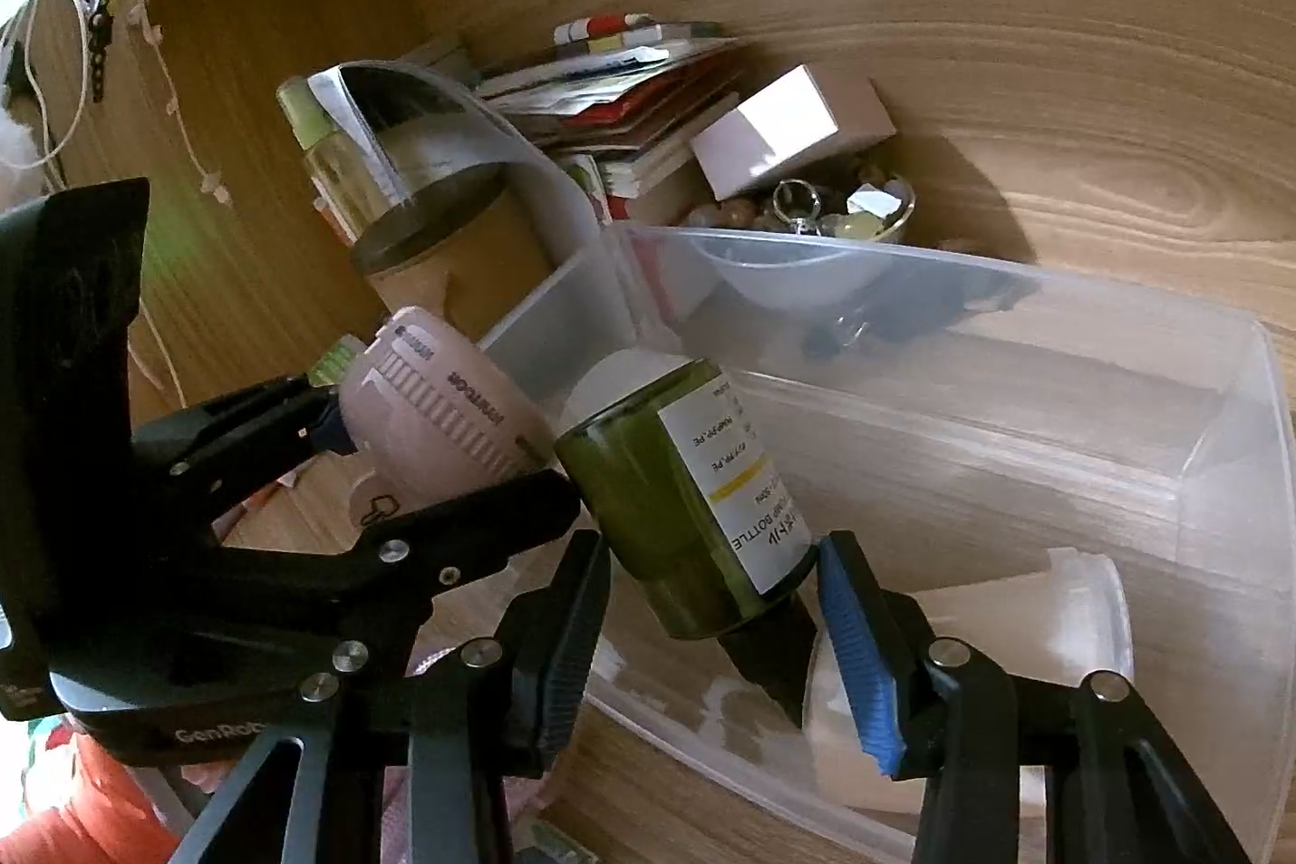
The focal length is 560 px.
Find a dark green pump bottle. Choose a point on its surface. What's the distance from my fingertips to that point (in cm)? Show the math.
Where the fingertips would meet: pixel (712, 562), depth ≈ 12.9 cm
Dark green pump bottle: pixel (662, 496), depth ≈ 10.5 cm
Forward = object depth − fingertip depth = 10.5 − 12.9 = -2.4 cm
Right of the fingertips ≈ -1.0 cm
Down from the fingertips ≈ -2.0 cm
Distance = √(forward² + right² + down²) = √((-2.4)² + (-1.0)² + (-2.0)²) = 3.3 cm
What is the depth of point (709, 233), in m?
0.21
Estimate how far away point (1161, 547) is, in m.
0.14
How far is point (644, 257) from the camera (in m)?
0.24
